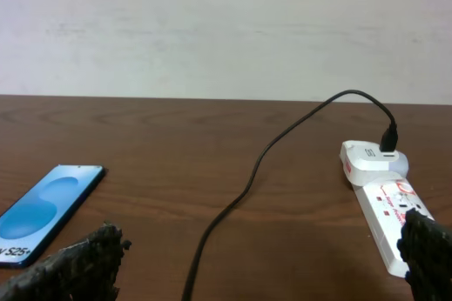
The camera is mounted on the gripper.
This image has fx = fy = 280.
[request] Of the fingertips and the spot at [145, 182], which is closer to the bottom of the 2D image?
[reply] the fingertips
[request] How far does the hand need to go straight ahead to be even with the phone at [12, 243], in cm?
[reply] 14.1cm
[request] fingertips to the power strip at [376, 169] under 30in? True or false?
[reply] true
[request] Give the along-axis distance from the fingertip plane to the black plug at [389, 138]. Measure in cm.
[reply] 23.1cm
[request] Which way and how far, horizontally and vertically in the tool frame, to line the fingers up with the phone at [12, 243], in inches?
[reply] 9.5in left and 5.4in down
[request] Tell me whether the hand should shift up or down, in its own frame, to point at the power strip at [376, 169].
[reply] down
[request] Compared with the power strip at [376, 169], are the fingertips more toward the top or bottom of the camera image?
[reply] bottom
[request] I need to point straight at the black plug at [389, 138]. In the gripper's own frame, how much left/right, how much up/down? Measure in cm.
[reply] 16.1cm right and 6.0cm down
